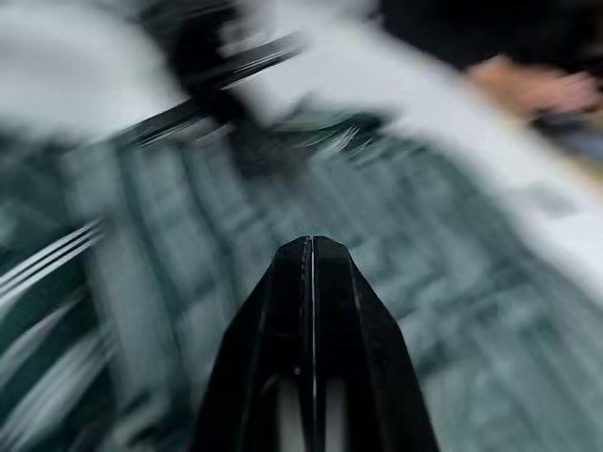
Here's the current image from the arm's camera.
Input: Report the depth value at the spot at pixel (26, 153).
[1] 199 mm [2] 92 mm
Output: 1
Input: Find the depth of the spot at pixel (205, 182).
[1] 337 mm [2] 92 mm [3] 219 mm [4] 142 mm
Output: 3
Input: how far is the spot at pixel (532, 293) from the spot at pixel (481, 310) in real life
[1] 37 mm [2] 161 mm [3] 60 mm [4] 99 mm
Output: 3
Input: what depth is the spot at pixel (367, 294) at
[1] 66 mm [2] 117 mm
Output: 1
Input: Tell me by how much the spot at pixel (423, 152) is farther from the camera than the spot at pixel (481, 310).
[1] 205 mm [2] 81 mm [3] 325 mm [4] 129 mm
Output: 4
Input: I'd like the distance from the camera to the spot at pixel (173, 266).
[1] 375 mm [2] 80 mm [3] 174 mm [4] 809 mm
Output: 3
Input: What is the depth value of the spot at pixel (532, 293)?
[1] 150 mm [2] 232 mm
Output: 2
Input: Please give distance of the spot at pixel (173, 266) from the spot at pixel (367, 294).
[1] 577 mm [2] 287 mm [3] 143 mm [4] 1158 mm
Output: 3
